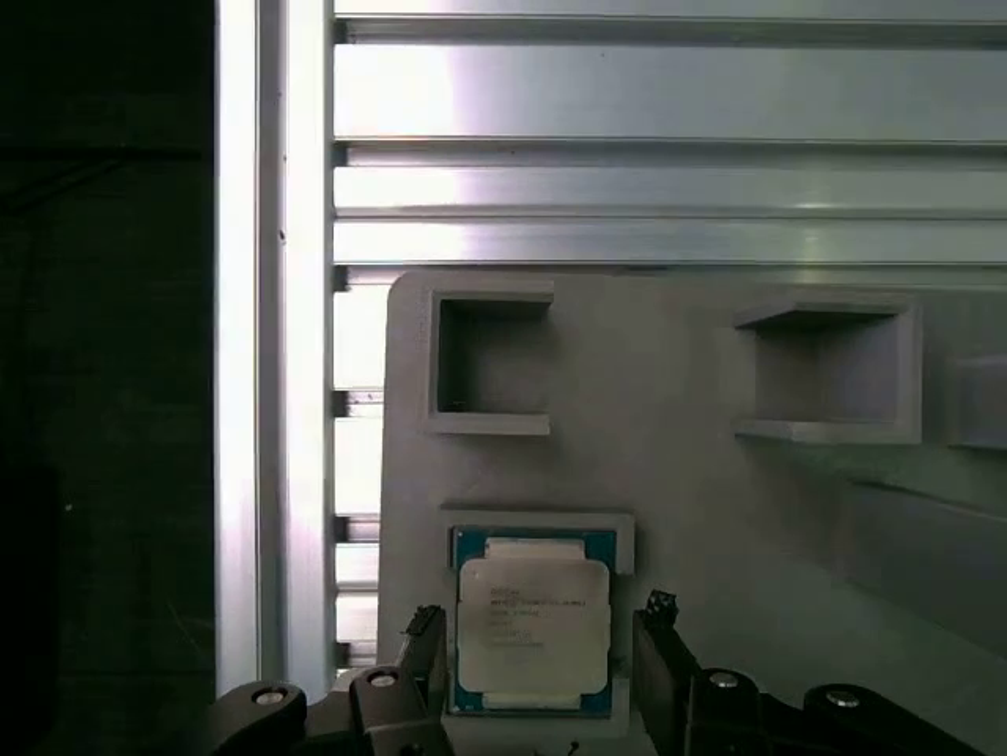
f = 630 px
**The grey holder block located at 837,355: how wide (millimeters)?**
Roughly 47 mm

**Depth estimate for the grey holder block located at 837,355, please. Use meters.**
Roughly 0.183 m

